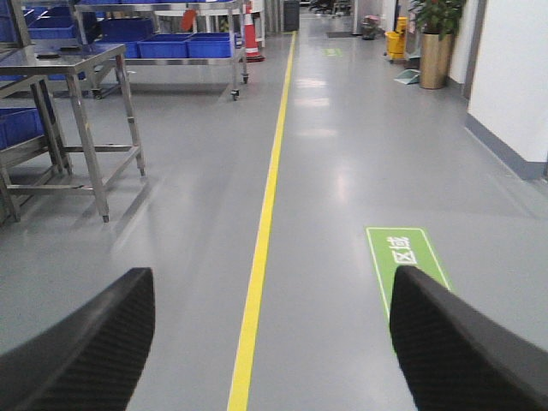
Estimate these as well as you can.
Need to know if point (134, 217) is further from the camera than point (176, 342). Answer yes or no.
Yes
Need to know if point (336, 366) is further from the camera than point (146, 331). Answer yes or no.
Yes
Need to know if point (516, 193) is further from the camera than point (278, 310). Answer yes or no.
Yes
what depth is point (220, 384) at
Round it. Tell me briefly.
Roughly 130 cm from the viewpoint.
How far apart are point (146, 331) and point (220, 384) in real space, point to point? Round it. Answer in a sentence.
I'd say 132 cm.
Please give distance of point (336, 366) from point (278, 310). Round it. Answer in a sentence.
The distance is about 31 cm.
